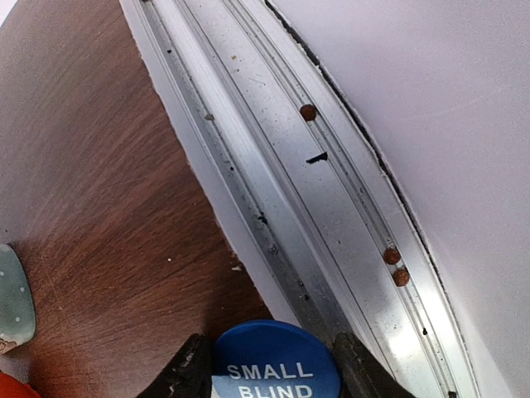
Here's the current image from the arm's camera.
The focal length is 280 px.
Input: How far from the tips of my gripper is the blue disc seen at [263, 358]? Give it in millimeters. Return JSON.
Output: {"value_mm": 15}
